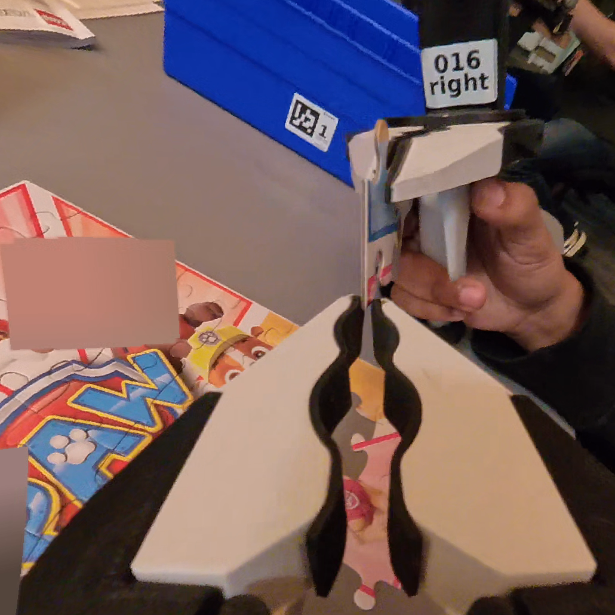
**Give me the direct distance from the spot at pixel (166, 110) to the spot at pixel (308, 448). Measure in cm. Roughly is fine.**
Roughly 38 centimeters in a straight line.

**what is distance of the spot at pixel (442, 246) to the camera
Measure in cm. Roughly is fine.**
The camera is 23 centimeters from the spot at pixel (442, 246).

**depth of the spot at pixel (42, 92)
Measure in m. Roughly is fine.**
0.37 meters, roughly.

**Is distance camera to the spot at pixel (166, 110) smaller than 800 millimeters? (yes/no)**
Yes.

